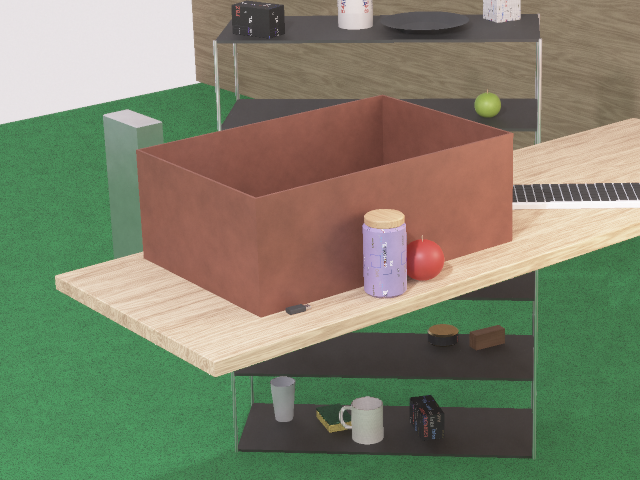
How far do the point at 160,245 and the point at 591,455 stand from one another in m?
1.666

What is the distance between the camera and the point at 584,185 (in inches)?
135.67

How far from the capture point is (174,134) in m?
7.333

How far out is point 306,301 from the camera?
114.35 inches

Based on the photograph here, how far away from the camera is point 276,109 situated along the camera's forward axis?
421.8 cm

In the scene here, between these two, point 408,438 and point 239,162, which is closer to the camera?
point 239,162

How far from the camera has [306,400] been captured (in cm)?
465.4

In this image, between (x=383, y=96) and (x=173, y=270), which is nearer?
(x=173, y=270)

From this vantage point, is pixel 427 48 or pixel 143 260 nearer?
pixel 143 260

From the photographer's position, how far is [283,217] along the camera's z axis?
9.266ft

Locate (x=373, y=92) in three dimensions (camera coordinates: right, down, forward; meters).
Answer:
(0.236, -0.651, 7.163)

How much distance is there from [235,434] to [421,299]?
4.988 feet

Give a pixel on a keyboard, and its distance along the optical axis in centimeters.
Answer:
[576,196], 337.8 centimeters

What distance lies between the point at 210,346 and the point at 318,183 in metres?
0.352

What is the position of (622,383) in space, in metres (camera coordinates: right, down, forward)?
(0.875, 0.415, 4.696)

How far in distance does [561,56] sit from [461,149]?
3.289 meters

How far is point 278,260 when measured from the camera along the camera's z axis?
2.842 metres

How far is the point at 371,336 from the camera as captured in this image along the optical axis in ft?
14.735
